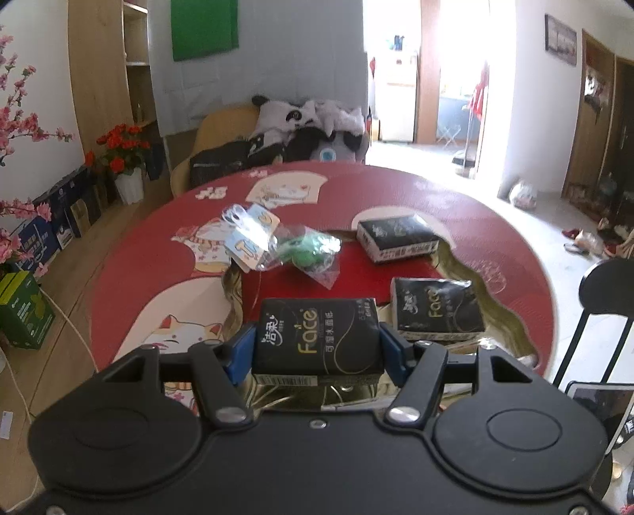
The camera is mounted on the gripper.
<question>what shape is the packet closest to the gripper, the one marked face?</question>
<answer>it's a rectangular box.</answer>
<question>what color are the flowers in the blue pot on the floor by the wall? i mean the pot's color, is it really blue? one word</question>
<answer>white</answer>
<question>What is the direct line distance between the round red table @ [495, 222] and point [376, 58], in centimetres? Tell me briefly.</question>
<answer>Straight-line distance, the round red table @ [495, 222] to point [376, 58]: 403.3 centimetres.</answer>
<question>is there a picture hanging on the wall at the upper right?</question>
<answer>yes, there's a framed picture up there on the white wall.</answer>
